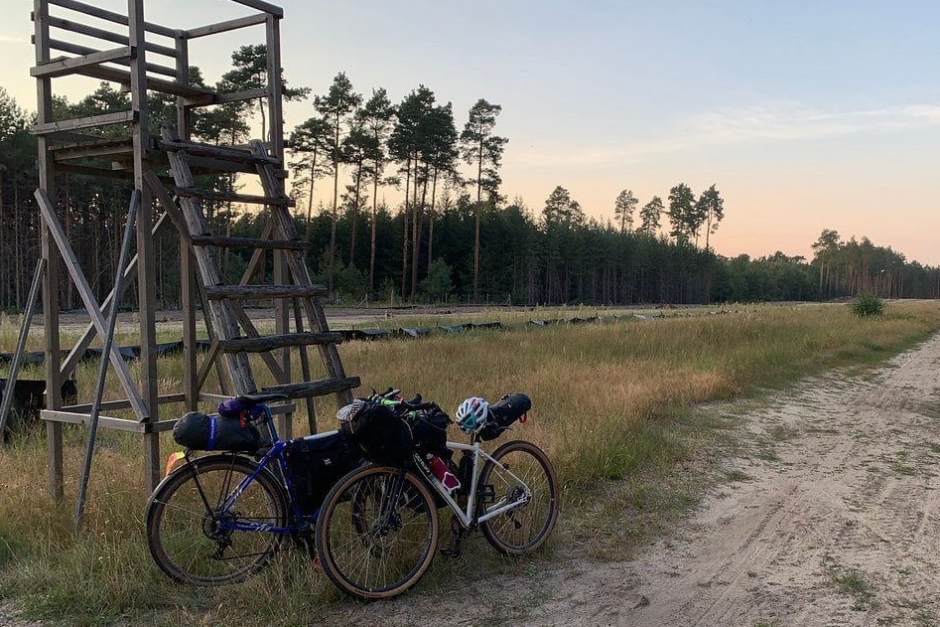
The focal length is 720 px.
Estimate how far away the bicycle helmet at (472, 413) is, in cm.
462.1
